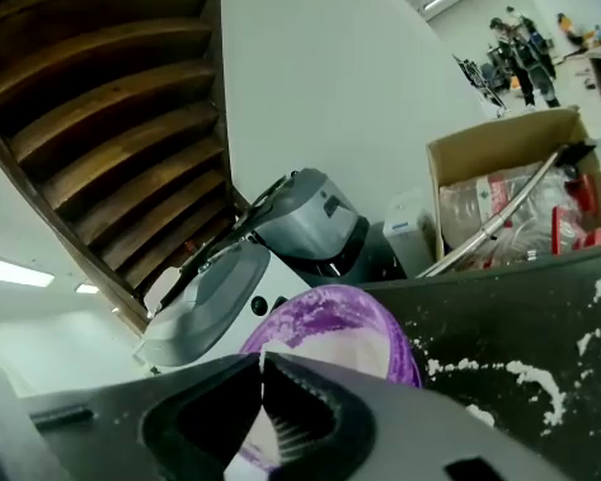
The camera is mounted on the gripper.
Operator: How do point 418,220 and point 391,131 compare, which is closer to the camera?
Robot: Point 418,220
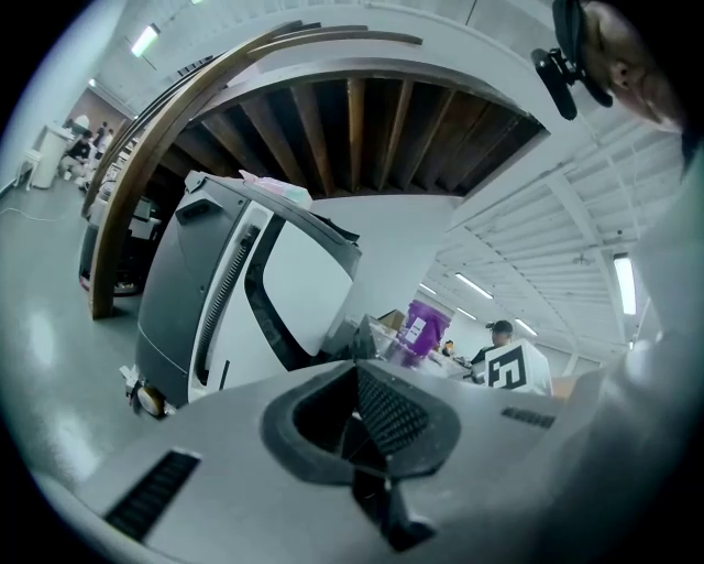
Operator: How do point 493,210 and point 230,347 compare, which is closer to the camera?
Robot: Point 230,347
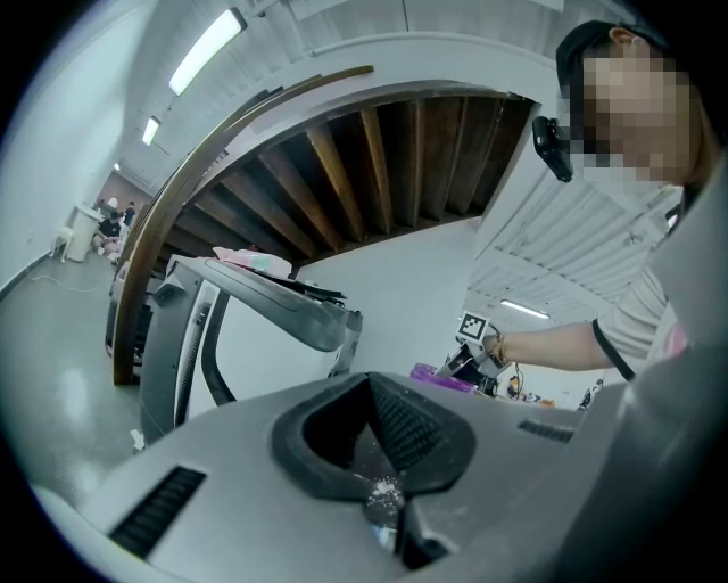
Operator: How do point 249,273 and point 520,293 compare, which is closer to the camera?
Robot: Point 249,273
